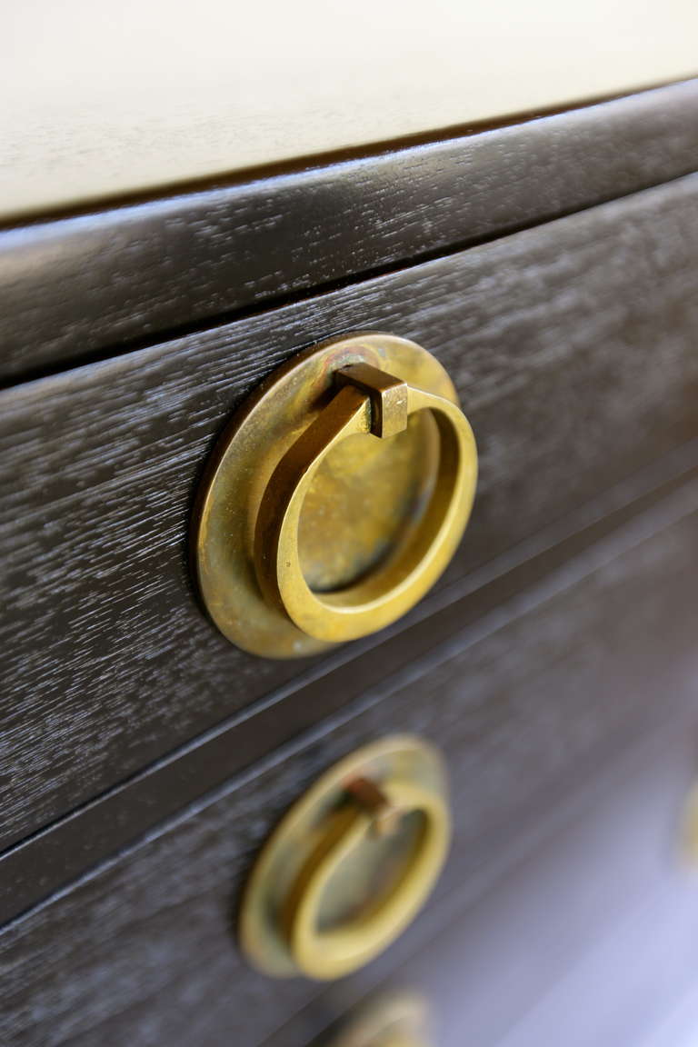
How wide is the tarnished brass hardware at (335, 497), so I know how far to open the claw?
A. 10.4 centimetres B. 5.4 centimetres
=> B. 5.4 centimetres
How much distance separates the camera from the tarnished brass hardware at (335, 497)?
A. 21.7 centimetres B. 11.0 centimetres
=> A. 21.7 centimetres
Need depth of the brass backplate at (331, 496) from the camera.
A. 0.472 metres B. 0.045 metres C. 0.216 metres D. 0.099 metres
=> C. 0.216 metres
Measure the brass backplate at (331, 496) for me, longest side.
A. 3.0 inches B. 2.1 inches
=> B. 2.1 inches
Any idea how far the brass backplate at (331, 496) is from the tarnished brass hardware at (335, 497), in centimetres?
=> 0.1 centimetres.
